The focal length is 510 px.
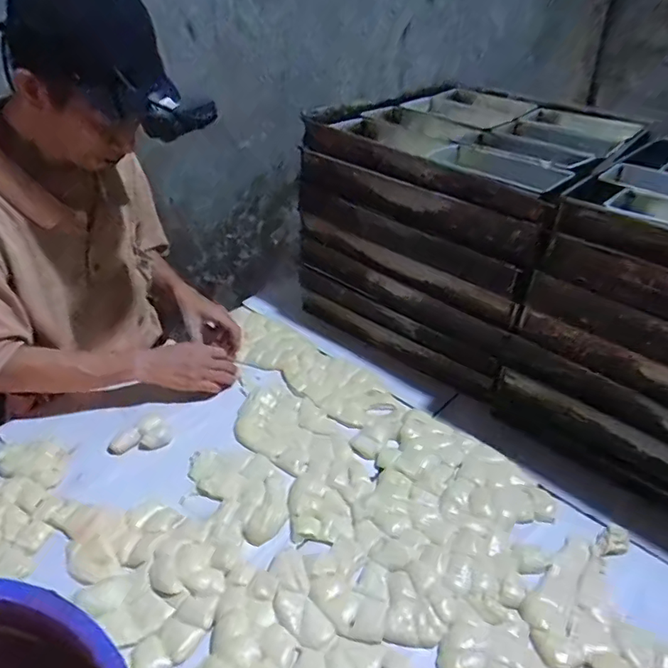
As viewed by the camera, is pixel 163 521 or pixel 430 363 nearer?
pixel 163 521

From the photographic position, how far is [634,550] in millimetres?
646

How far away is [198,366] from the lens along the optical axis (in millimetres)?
860

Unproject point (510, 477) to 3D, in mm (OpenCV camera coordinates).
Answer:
(259, 211, 745)

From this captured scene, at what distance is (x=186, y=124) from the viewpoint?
656 millimetres

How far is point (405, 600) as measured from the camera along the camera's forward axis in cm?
58.8

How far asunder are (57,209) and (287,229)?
0.889 m

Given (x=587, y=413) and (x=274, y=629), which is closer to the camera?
(x=274, y=629)

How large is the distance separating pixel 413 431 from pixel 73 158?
66.1cm

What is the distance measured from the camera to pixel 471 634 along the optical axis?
0.555m

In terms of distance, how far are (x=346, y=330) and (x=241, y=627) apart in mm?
594

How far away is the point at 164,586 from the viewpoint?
1.956 ft

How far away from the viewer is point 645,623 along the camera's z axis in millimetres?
572

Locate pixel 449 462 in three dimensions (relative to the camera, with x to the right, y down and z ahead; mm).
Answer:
(173, 193, 764)

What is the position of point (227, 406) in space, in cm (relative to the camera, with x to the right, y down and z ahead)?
(-18.6, 12.7, 88.9)

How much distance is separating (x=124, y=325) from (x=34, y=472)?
0.331 metres

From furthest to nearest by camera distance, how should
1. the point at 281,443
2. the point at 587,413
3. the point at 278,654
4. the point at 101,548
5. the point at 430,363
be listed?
the point at 430,363, the point at 281,443, the point at 587,413, the point at 101,548, the point at 278,654

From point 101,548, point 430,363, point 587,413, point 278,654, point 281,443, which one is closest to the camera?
point 278,654

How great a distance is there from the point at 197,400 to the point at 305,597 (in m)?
0.403

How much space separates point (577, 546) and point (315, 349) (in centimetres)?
53.4

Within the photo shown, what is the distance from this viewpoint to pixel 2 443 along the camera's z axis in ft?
2.589

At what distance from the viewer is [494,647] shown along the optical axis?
0.546m

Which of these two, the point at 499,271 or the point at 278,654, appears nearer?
the point at 278,654
